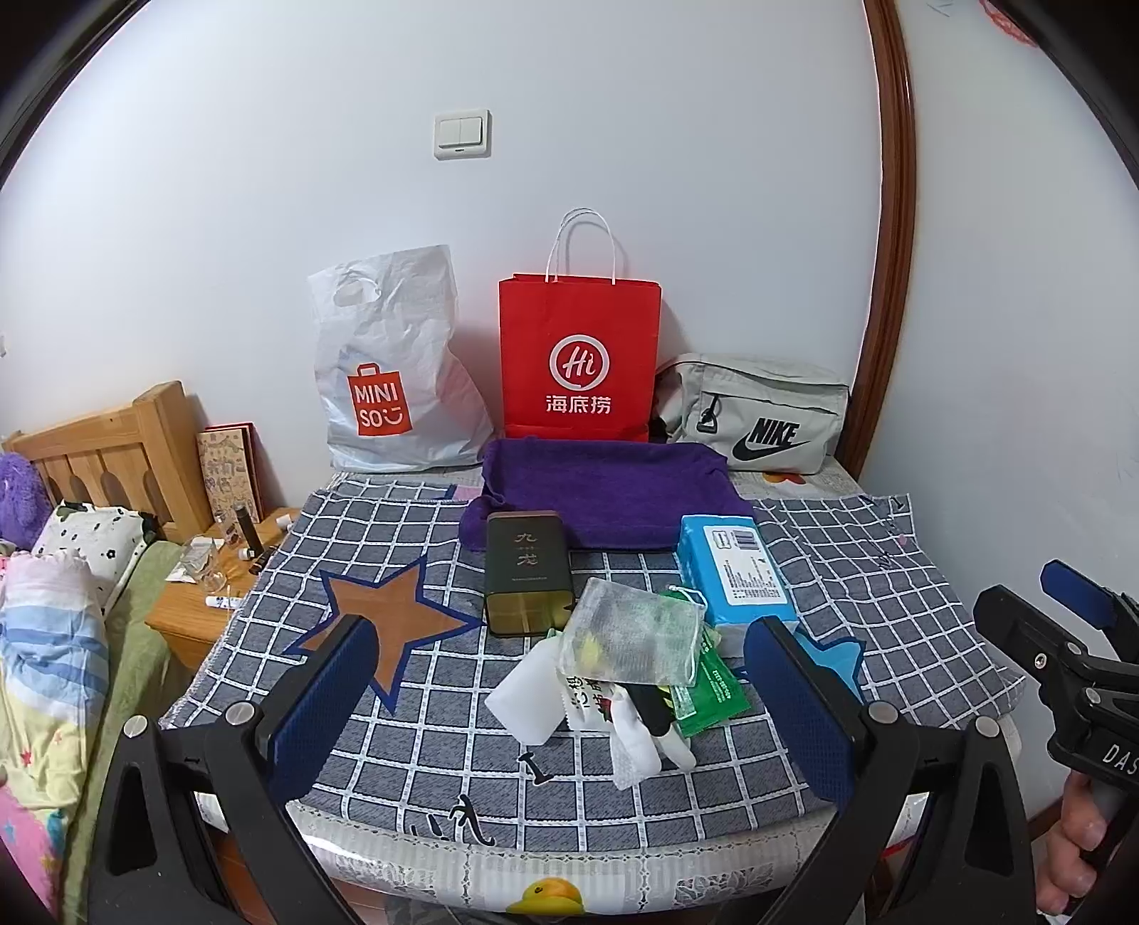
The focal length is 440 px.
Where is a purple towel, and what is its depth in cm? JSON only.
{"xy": [618, 496], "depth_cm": 60.2}
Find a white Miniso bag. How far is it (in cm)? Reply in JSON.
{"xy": [405, 406], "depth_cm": 54.5}
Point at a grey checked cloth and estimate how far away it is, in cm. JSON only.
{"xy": [433, 769], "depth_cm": 27.8}
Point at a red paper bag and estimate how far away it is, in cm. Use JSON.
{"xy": [579, 339], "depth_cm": 59.0}
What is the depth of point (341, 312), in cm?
47.3
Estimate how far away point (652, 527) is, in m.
0.492
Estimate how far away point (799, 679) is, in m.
0.079
